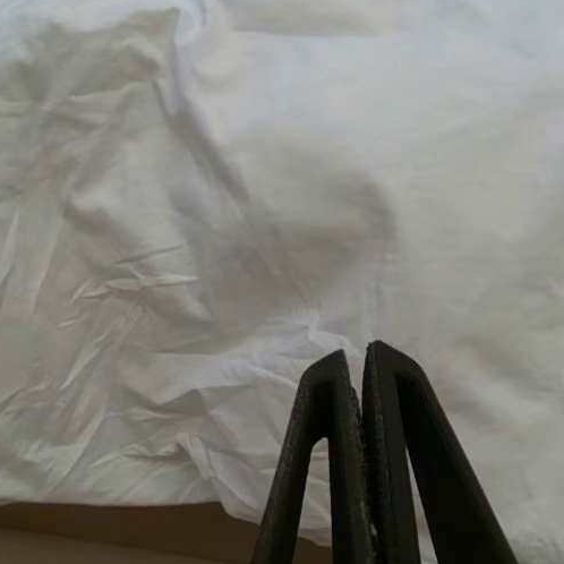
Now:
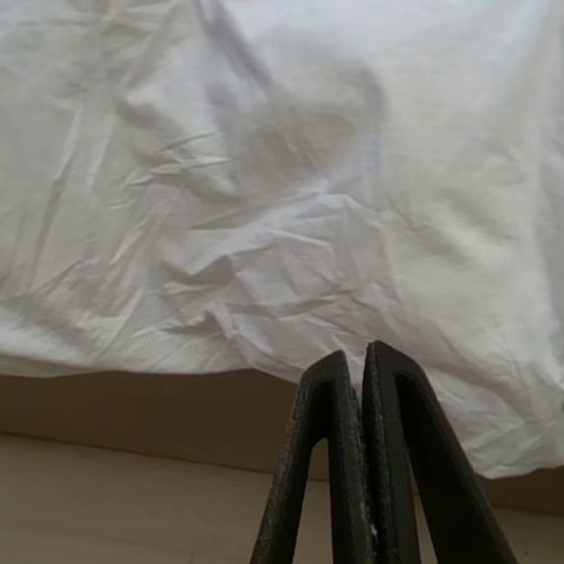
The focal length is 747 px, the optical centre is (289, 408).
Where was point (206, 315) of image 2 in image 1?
[178, 447]
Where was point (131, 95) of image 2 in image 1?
[79, 198]
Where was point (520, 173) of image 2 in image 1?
[563, 313]
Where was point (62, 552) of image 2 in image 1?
out of view
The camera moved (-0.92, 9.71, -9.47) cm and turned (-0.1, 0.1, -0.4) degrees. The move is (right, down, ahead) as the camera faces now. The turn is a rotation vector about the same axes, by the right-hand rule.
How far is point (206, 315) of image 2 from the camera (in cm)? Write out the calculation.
Match in image 1: (178, 447)
Lens distortion: small
With the camera's turn undone = (178, 447) rotated by (0.1, -0.1, 0.4) degrees = (176, 445)
Shift in y = 445 - 315 = 130 px
Pixels from centre = 445 - 408 = 37 px
Depth = (focal length × move down - pixels from centre × move ahead) / shift = (747 × 9.71 - 37 × (-9.47)) / 130 = (7253.37 - (-350.39)) / 130 = 7603.76 / 130 = 58.5 cm
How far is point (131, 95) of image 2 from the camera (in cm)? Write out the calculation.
Match in image 1: (79, 198)
Lens distortion: small
With the camera's turn undone = (79, 198) rotated by (0.1, -0.1, 0.4) degrees = (79, 195)
Shift in y = 195 - 95 = 100 px
Pixels from centre = 195 - 408 = -213 px
Depth = (focal length × move down - pixels from centre × move ahead) / shift = (747 × 9.71 - (-213) × (-9.47)) / 100 = (7253.37 - 2017.11) / 100 = 5236.26 / 100 = 52.4 cm
